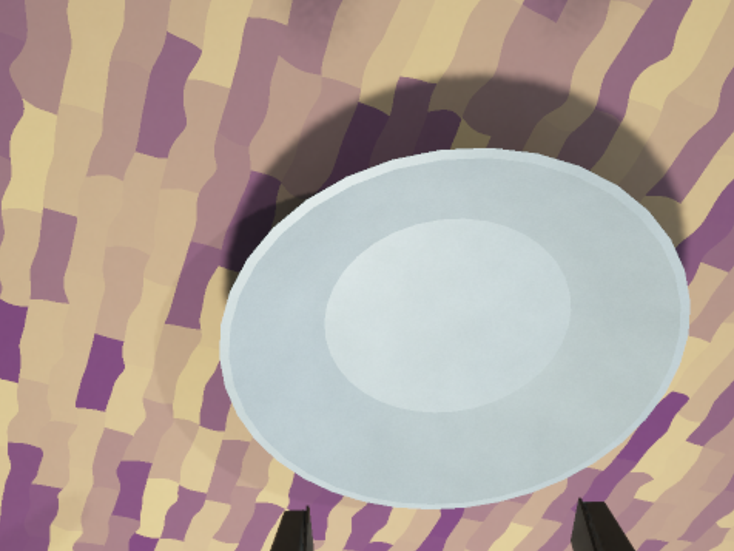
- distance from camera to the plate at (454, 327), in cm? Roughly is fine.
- About 27 centimeters.
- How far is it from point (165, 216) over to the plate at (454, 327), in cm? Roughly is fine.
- About 10 centimeters.
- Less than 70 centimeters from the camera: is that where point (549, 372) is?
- Yes.
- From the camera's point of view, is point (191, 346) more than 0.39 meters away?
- No.
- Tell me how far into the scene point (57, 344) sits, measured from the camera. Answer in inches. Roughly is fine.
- About 11 inches.
